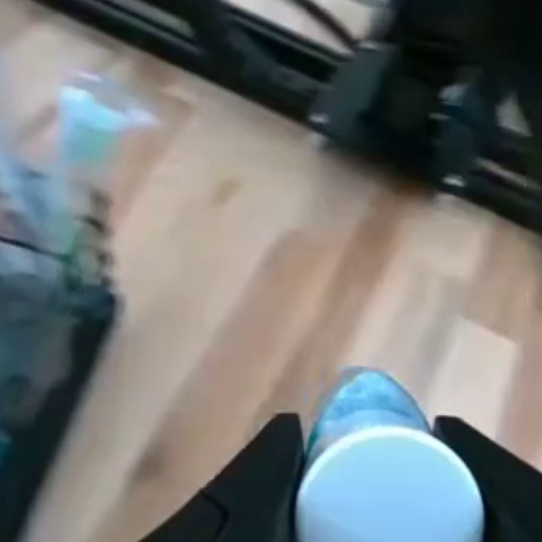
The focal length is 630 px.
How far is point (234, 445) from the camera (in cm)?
34.4
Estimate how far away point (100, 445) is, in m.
0.329
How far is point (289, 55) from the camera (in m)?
0.499
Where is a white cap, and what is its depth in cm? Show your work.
Position in the image: (388, 515)
Edges: (297, 521), (482, 521)
Size in pixels = 482 - 297 = 185 px
Physical size ≈ 2.2 cm
Distance = focal length · physical size / size in pixels = 630 · 2.2 / 185 = 7.5 cm
